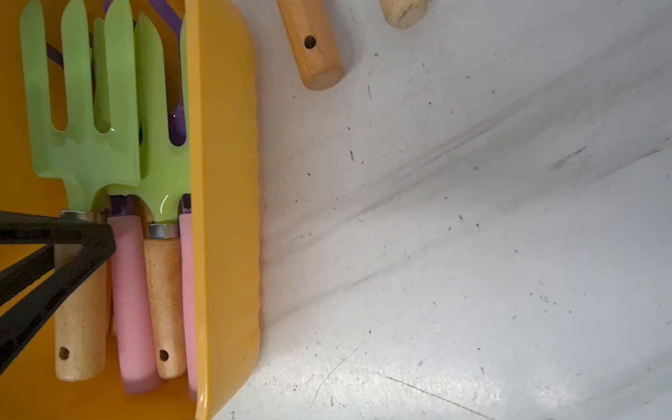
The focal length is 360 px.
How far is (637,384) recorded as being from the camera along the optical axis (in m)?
0.152

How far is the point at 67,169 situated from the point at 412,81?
0.186m

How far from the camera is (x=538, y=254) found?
0.550 ft

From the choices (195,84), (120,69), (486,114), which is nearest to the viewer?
(195,84)

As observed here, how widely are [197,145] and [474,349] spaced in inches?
6.25

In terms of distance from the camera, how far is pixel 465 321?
0.181 m

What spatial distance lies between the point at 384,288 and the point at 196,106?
0.120 meters

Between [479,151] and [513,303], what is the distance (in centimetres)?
7.3

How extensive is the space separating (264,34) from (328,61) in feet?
0.189

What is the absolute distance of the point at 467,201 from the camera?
7.06 inches

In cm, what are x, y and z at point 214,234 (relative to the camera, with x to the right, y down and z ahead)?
(-5.1, 1.1, 16.4)

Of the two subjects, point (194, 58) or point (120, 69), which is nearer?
point (194, 58)

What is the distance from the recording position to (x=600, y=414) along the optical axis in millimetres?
158

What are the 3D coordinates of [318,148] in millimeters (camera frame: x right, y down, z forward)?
(-8, -31, 208)

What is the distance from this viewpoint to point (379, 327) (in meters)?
0.198

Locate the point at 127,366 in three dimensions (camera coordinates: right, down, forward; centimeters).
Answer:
(-12.1, 8.7, 22.3)

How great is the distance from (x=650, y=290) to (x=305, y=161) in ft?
0.597

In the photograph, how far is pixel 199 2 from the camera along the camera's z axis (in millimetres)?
156

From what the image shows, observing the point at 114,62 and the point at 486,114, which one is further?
the point at 114,62

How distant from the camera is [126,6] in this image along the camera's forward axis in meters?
0.196

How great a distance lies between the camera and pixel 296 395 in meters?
0.218

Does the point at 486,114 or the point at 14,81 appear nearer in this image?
the point at 486,114

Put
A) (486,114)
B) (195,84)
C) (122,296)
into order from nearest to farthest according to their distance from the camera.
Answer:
(195,84) < (486,114) < (122,296)
